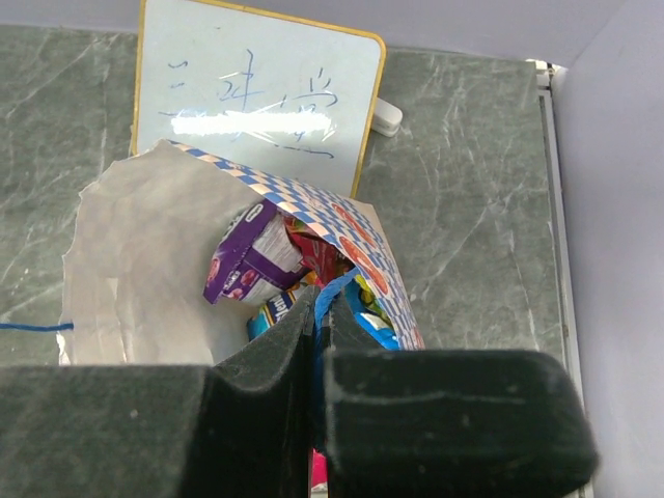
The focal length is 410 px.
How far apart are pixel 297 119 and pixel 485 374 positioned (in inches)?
19.88

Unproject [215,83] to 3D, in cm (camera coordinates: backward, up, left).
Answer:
(-50.2, 20.1, 15.4)

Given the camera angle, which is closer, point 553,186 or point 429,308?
point 429,308

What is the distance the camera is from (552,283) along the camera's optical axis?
544mm

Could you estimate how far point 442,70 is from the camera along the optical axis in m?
0.627

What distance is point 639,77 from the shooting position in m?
0.486

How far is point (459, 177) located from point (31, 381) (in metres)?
0.590

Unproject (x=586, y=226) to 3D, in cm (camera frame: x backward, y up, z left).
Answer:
(-56.3, 2.7, -34.4)

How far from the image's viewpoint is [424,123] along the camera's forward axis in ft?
1.969

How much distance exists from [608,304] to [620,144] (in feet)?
0.666

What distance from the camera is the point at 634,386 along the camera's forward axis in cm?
46.3

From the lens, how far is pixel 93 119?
58.2cm

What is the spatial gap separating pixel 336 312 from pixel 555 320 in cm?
50.9

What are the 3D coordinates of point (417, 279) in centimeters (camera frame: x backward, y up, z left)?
(-53.8, -4.4, -10.3)

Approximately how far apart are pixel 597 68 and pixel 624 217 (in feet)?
0.742

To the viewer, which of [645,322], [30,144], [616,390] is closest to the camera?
[645,322]

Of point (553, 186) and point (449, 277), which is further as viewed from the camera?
point (553, 186)

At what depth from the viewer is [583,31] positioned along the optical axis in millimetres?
577

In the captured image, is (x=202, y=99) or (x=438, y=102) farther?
(x=438, y=102)

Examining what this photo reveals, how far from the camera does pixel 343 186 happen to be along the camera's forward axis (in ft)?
1.726

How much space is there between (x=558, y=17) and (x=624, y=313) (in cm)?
40.8

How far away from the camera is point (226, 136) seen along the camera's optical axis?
51.8cm

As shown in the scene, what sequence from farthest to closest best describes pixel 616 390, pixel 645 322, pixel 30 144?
pixel 30 144 → pixel 616 390 → pixel 645 322
